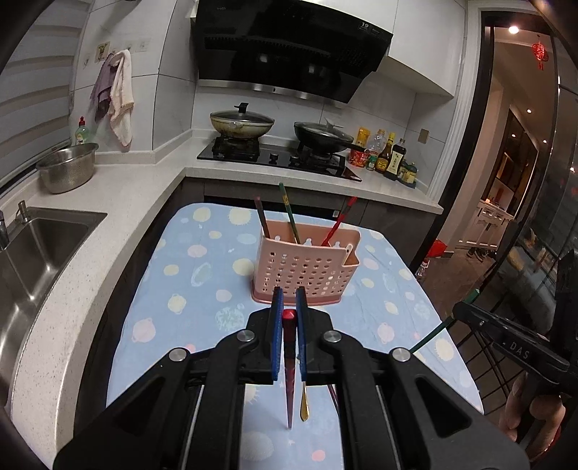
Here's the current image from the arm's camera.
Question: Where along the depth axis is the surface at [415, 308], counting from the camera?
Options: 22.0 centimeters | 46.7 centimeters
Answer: 46.7 centimeters

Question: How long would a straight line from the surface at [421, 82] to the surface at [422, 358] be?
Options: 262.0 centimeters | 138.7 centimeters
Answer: 138.7 centimeters

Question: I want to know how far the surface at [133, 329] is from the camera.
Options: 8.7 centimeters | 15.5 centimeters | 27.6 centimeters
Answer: 27.6 centimeters

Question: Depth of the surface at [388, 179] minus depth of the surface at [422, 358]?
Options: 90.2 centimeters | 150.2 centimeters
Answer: 90.2 centimeters

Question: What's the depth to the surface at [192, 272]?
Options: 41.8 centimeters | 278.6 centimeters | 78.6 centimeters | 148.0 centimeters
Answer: 41.8 centimeters

